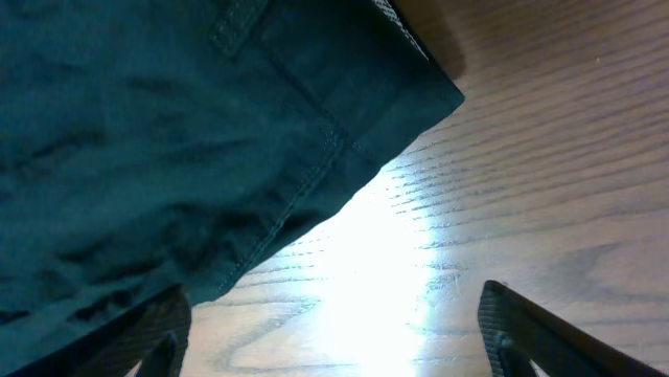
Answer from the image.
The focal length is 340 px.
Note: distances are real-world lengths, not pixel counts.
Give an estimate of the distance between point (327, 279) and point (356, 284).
18 millimeters
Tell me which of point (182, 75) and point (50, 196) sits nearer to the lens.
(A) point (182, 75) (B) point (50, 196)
A
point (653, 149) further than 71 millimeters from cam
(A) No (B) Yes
B
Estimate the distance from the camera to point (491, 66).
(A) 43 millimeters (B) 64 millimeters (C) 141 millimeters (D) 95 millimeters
C
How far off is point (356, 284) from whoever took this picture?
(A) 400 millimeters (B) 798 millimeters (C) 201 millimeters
C
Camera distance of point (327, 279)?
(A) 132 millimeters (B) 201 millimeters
B
